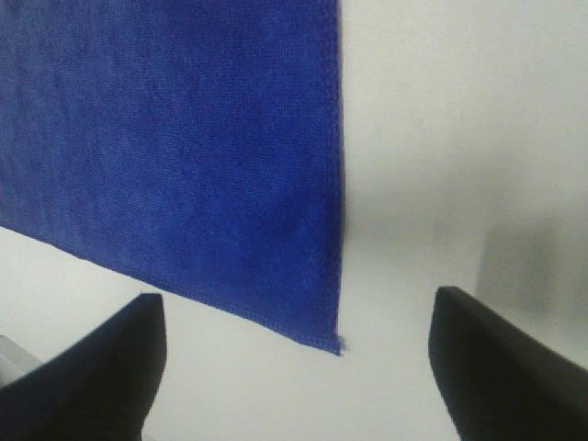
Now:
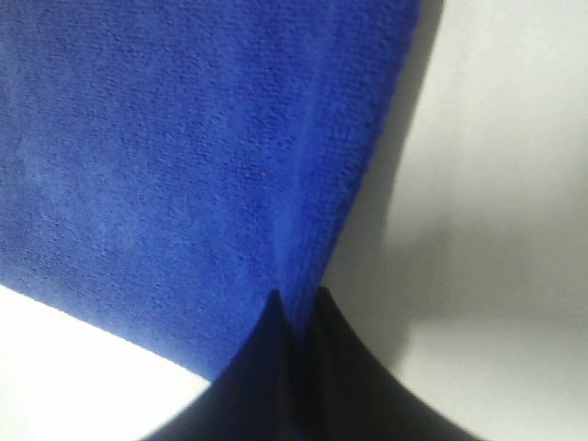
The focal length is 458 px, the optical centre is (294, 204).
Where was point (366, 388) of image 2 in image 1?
on the gripper
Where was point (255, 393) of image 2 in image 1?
on the gripper
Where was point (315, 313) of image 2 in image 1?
on the gripper
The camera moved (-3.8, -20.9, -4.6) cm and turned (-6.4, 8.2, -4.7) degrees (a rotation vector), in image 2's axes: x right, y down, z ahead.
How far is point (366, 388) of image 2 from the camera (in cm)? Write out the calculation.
Match in image 1: it moves with the camera, so can't triangulate
Estimated depth ≈ 7.4 cm
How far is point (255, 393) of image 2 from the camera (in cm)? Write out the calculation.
Match in image 1: it moves with the camera, so can't triangulate
Estimated depth ≈ 7.3 cm
